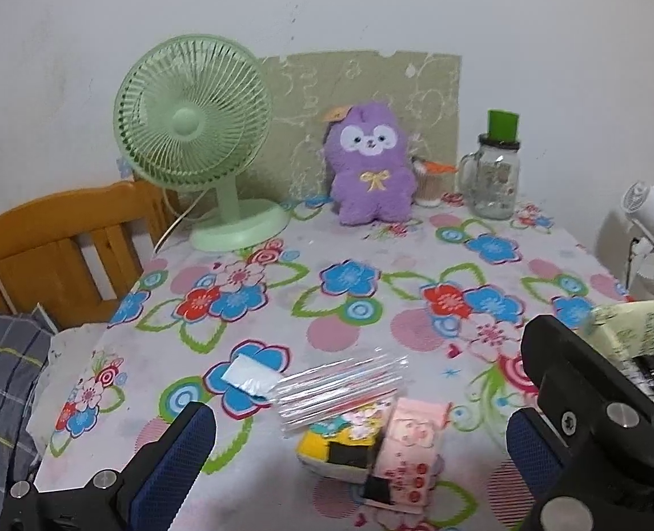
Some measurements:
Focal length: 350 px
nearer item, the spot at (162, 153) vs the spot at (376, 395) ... spot at (376, 395)
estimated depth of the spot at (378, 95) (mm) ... 592
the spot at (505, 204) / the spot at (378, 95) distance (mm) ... 301
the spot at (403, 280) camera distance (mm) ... 425
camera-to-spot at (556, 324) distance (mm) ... 78
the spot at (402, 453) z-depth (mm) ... 221
